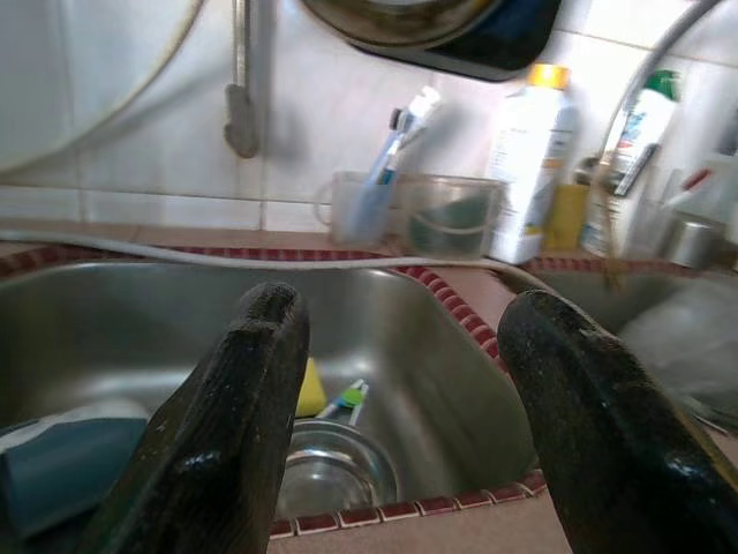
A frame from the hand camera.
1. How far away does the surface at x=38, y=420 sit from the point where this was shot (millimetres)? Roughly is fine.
Roughly 349 mm.
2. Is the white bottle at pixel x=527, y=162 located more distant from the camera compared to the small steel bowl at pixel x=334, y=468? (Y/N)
Y.
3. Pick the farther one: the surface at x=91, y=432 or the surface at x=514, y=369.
It's the surface at x=91, y=432.
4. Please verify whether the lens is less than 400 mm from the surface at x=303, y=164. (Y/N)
N.
